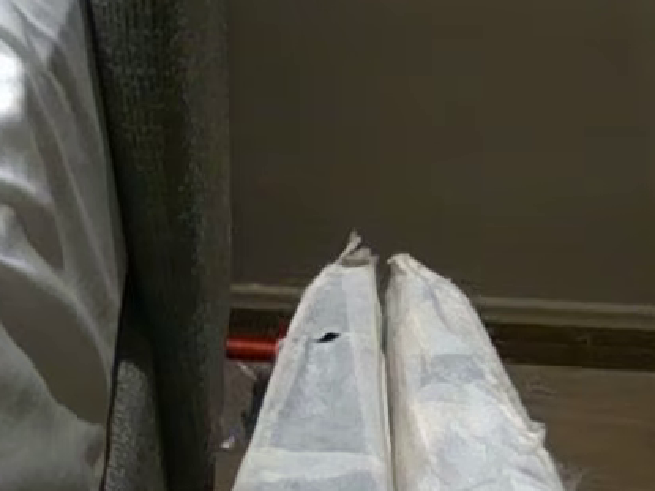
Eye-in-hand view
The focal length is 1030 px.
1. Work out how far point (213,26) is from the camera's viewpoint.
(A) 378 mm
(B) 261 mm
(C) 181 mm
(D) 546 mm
D
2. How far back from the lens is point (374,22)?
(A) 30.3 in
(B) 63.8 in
A
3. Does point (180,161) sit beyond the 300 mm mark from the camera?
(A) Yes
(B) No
A
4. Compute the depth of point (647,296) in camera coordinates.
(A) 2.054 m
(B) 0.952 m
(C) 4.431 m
B
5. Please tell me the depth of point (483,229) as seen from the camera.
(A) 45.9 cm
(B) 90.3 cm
B
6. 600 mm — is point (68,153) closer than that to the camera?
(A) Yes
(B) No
A
